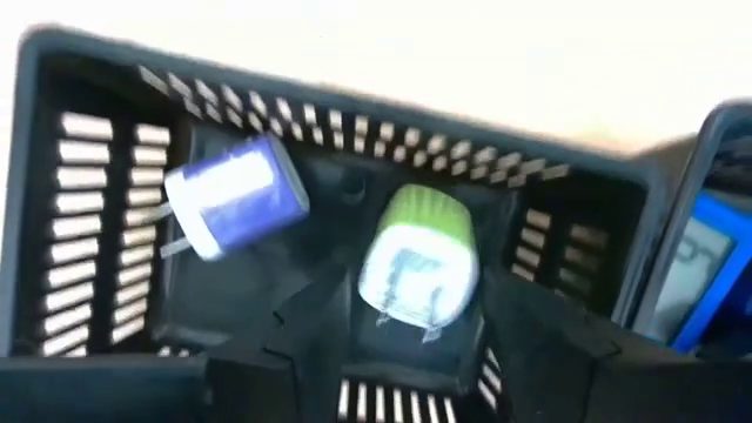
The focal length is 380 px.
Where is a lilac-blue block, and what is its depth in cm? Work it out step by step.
Position in the image: (228, 201)
Endpoints: (179, 222), (293, 168)
Size in the image = √((293 − 179)² + (222 − 168)²) = 126 px
Real size ≈ 3.9 cm
Depth = focal length × real size ÷ size in the image = 380 × 3.9 ÷ 126 = 11.8 cm
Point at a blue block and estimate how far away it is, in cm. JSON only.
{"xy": [704, 264], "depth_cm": 15.8}
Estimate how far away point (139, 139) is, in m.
0.122
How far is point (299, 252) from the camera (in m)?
0.148
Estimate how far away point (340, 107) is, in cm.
8.8
